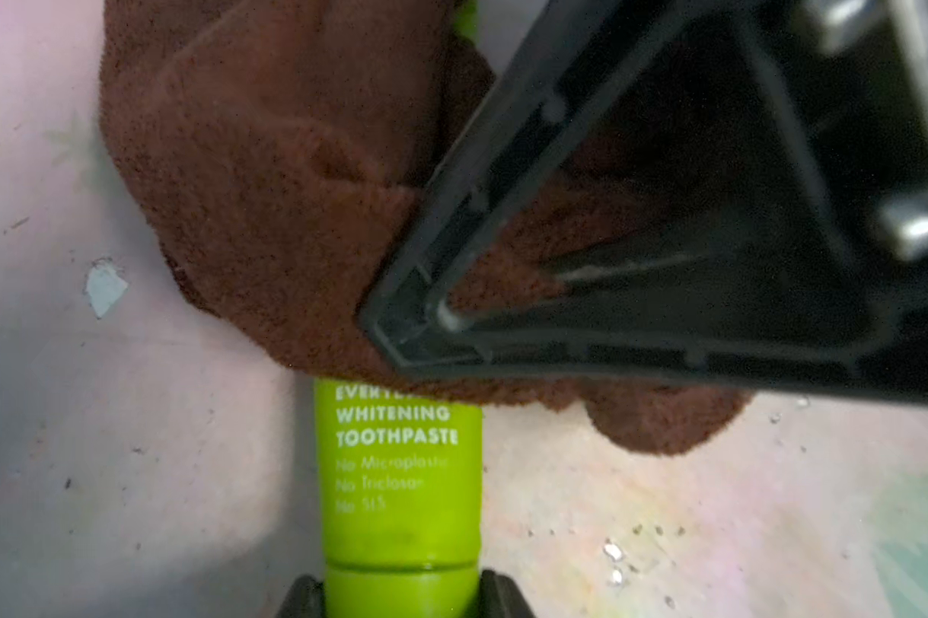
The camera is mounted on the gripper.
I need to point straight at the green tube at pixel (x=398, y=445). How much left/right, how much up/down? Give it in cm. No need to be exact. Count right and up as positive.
(0, 3)
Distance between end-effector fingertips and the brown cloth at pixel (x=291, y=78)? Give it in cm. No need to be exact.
10
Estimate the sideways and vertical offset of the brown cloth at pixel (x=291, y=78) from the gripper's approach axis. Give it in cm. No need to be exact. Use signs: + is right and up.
(-3, 7)
